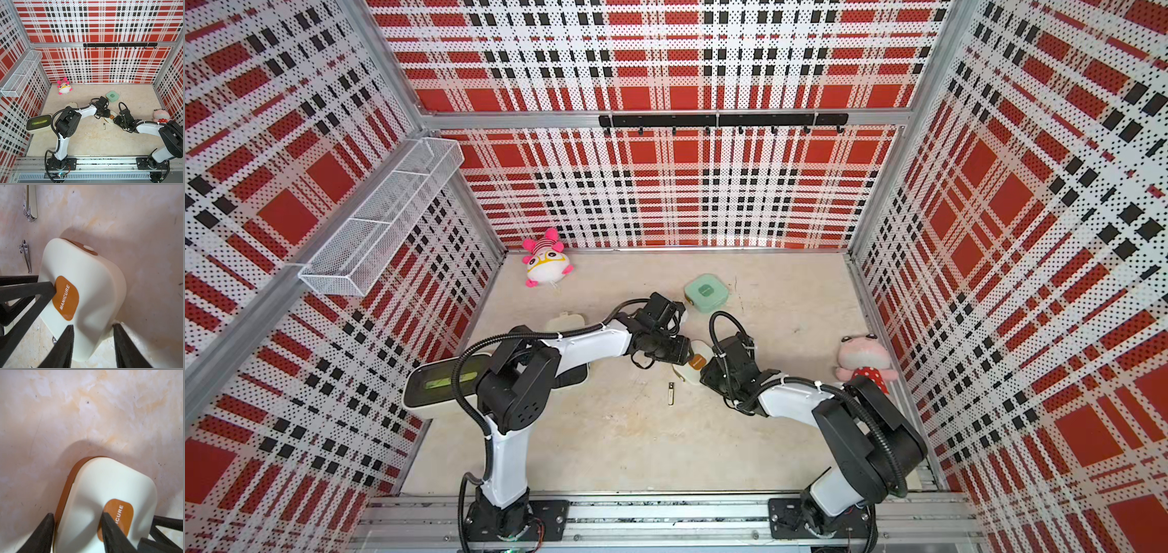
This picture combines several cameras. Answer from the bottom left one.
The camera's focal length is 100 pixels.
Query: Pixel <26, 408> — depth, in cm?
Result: 8.5 centimetres.
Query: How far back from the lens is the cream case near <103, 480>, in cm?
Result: 9.5 centimetres.
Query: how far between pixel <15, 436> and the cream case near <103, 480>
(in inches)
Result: 3.4 inches.
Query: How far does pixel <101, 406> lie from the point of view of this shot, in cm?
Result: 12.2 centimetres.
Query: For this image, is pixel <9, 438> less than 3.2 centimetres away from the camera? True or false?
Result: False.
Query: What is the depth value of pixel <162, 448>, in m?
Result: 0.177 metres.
